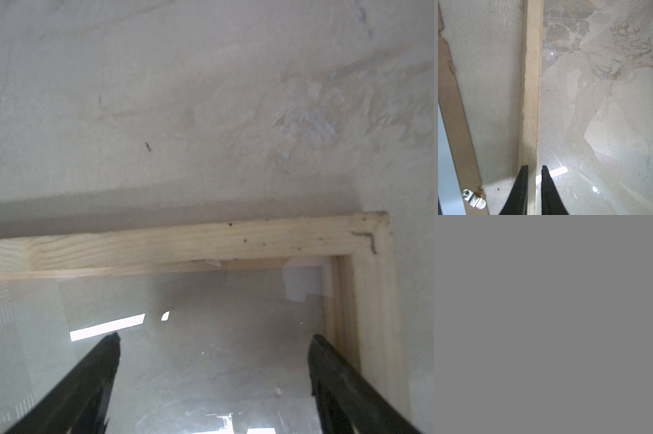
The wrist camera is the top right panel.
How big is the small metal clip seen at (x=473, y=199) along its longest side? (in cm) -> Roughly 2.4 centimeters
the depth at the small metal clip seen at (x=473, y=199)? (in cm) -> Roughly 10.7 centimeters
